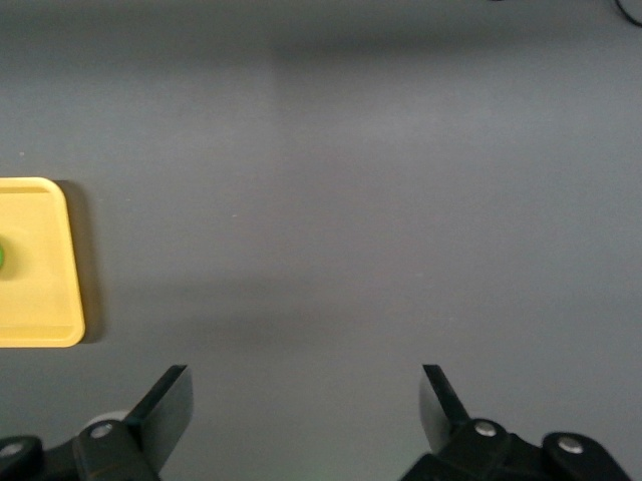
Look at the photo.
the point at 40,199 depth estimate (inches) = 23.1
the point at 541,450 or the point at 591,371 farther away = point at 591,371
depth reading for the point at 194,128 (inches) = 21.9
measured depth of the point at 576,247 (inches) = 22.1
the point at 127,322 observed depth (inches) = 24.4
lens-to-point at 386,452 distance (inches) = 25.3
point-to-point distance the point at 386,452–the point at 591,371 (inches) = 13.7
